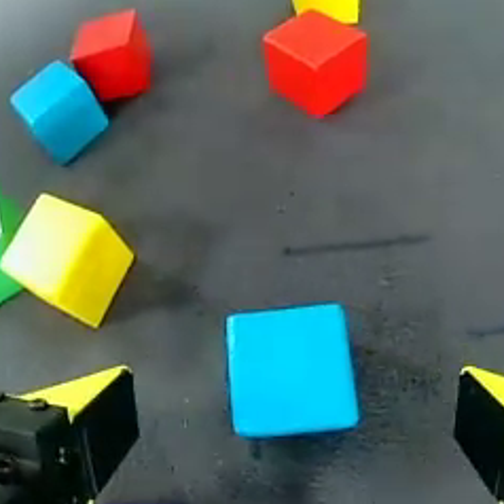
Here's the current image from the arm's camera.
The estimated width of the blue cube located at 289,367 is 31 mm.
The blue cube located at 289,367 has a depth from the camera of 104 mm.
